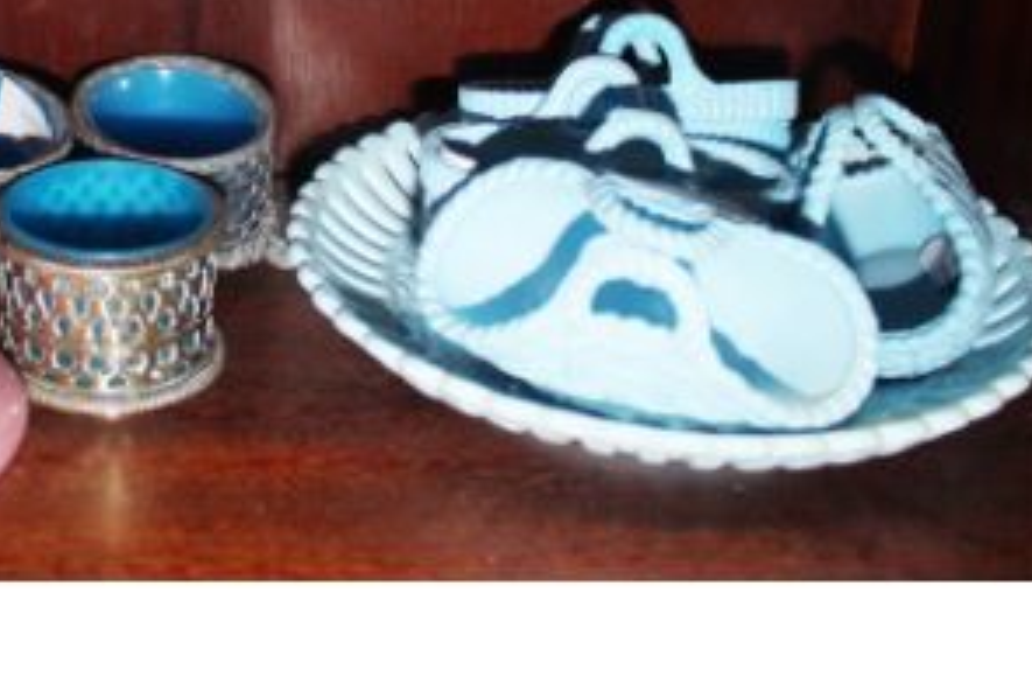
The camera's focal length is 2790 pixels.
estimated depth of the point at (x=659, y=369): 717mm
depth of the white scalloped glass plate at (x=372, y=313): 758mm
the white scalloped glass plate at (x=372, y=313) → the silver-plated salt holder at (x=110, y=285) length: 72mm
